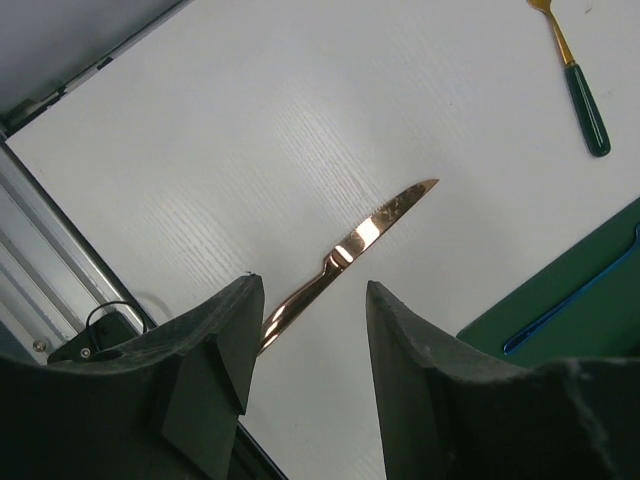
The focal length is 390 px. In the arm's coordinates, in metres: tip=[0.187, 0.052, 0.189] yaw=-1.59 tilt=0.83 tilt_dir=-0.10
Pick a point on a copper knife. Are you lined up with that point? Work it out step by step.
Copper knife: pixel (370, 230)
Going straight down, the gripper lands at: (304, 248)
Offset right in the picture ≈ 0.056 m
Offset up in the picture ≈ 0.015 m
Picture right, in the arm's axes = (cos(yaw), sin(yaw)) = (cos(-1.59), sin(-1.59)) = (-0.019, -1.000)
Picture up, in the arm's axes = (-sin(yaw), cos(yaw)) = (1.000, -0.019)
Move = offset right × picture right + offset up × picture up = 0.056 × (-0.019, -1.000) + 0.015 × (1.000, -0.019) = (0.014, -0.056) m
Goal = tip + move = (0.187, 0.052) + (0.014, -0.056) = (0.201, -0.004) m
Length of the move = √(0.014² + (-0.056)²) = 0.058 m
Lined up (within 0.02 m)? 0.058 ≥ 0.02, so no
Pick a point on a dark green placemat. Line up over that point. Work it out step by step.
Dark green placemat: pixel (598, 325)
Going straight down, the gripper lands at: (304, 248)
Offset right in the picture ≈ 0.269 m
Offset up in the picture ≈ -0.071 m
Picture right, in the arm's axes = (cos(yaw), sin(yaw)) = (cos(-1.59), sin(-1.59)) = (-0.019, -1.000)
Picture up, in the arm's axes = (-sin(yaw), cos(yaw)) = (1.000, -0.019)
Move = offset right × picture right + offset up × picture up = 0.269 × (-0.019, -1.000) + (-0.071) × (1.000, -0.019) = (-0.076, -0.268) m
Goal = tip + move = (0.187, 0.052) + (-0.076, -0.268) = (0.111, -0.216) m
Length of the move = √((-0.076)² + (-0.268)²) = 0.279 m
Already lined up (within 0.02 m)? 0.279 ≥ 0.02, so no
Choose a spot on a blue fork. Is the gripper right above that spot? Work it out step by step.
Blue fork: pixel (536, 325)
Going straight down, the gripper lands at: (304, 248)
Offset right in the picture ≈ 0.208 m
Offset up in the picture ≈ -0.070 m
Picture right, in the arm's axes = (cos(yaw), sin(yaw)) = (cos(-1.59), sin(-1.59)) = (-0.019, -1.000)
Picture up, in the arm's axes = (-sin(yaw), cos(yaw)) = (1.000, -0.019)
Move = offset right × picture right + offset up × picture up = 0.208 × (-0.019, -1.000) + (-0.070) × (1.000, -0.019) = (-0.074, -0.207) m
Goal = tip + move = (0.187, 0.052) + (-0.074, -0.207) = (0.113, -0.155) m
Length of the move = √((-0.074)² + (-0.207)²) = 0.220 m
Lined up (within 0.02 m)? 0.220 ≥ 0.02, so no
